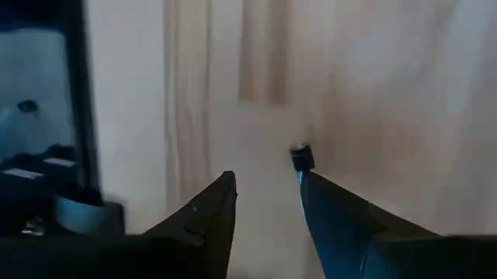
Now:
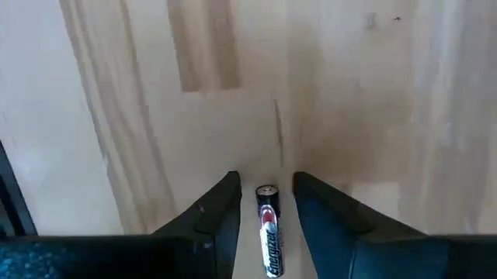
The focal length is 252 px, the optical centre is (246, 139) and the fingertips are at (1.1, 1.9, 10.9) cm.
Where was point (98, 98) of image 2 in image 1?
[173, 98]
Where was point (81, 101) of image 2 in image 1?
[160, 96]
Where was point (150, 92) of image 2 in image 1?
[213, 97]
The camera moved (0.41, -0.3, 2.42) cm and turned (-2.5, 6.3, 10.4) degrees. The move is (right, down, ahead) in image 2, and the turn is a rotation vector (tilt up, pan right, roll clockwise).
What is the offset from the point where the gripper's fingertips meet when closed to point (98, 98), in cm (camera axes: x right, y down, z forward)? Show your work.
Same point in image 1: (173, 98)
Lens distortion: small
With the camera's turn undone = (173, 98) rotated by (2.5, -6.3, -10.4) degrees = (134, 102)
Disparity in x = 134 - 98 = 36 px
Pixels from centre = 134 - 246 = -112 px
Depth = (focal length * move right - pixels from centre * move ahead) / disparity = (252 * 0.41 - (-112) * 2.42) / 36 = (103.32 - (-271.04)) / 36 = 374.36 / 36 = 10.4 cm
Right of the camera = (x - centre x) * depth / focal length = (98 - 246) * 10.4 / 252 = -6.1 cm
Down from the camera = (y - centre y) * depth / focal length = (98 - 139) * 10.4 / 252 = -1.7 cm
From the fingertips = (right, down, depth) - fingertips = (-6.1, -1.7, 10.4) - (1.1, 1.9, 10.9) = (-7.2, -3.6, -0.5) cm
Between the fingers? no
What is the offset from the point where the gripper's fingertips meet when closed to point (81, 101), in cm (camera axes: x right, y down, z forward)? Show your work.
Same point in image 1: (160, 96)
Lens distortion: small
With the camera's turn undone = (160, 96) rotated by (2.5, -6.3, -10.4) degrees = (119, 102)
Disparity in x = 119 - 81 = 38 px
Pixels from centre = 119 - 246 = -127 px
Depth = (focal length * move right - pixels from centre * move ahead) / disparity = (252 * 0.41 - (-127) * 2.42) / 38 = (103.32 - (-307.34)) / 38 = 410.66 / 38 = 10.8 cm
Right of the camera = (x - centre x) * depth / focal length = (81 - 246) * 10.8 / 252 = -7.1 cm
Down from the camera = (y - centre y) * depth / focal length = (101 - 139) * 10.8 / 252 = -1.6 cm
From the fingertips = (right, down, depth) - fingertips = (-7.1, -1.6, 10.8) - (1.1, 1.9, 10.9) = (-8.2, -3.5, -0.1) cm
Between the fingers? no
